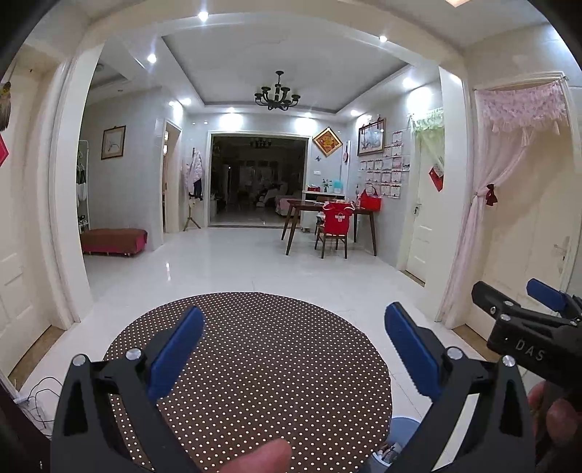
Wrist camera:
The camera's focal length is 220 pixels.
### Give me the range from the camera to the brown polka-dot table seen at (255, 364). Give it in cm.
Maybe 36.9 cm.

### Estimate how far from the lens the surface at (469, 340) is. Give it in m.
Roughly 1.286 m from the viewpoint.

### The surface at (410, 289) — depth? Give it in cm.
228.4 cm or so.

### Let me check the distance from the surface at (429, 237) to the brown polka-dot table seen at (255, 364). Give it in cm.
About 265.8 cm apart.

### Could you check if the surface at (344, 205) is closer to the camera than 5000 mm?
Yes

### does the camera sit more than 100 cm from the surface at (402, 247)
Yes

